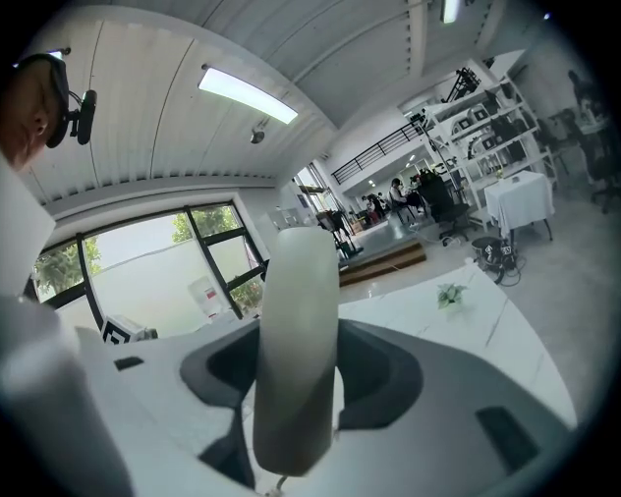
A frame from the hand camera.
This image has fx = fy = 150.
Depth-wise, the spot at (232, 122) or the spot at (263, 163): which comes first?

the spot at (232, 122)

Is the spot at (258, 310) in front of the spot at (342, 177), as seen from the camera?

yep

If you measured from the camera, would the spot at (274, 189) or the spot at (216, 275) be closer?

the spot at (216, 275)

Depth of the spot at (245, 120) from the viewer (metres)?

1.50 meters

